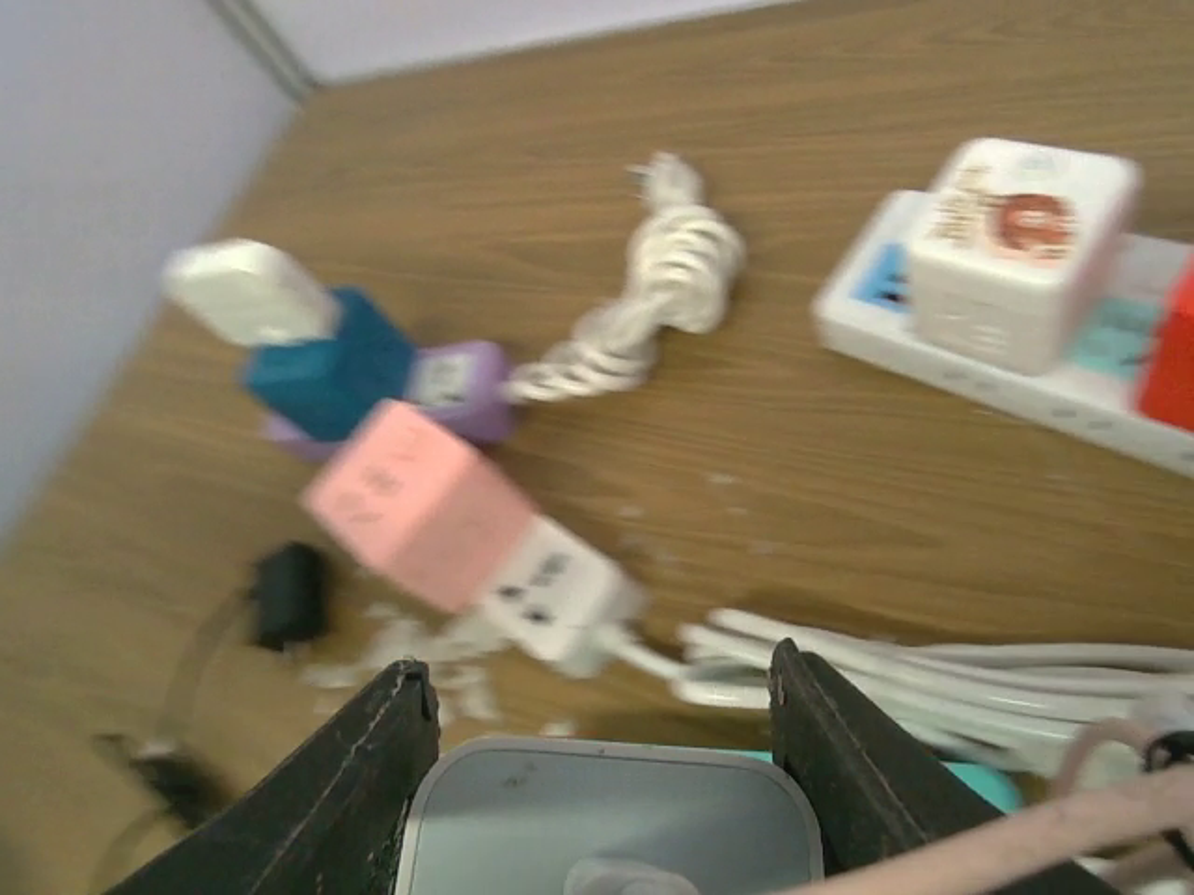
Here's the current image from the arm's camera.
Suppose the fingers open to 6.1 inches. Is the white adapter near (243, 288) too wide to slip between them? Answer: No
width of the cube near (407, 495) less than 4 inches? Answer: Yes
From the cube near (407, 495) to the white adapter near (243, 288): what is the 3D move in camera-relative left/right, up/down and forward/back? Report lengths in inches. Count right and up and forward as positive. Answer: -3.3, +3.6, +1.6
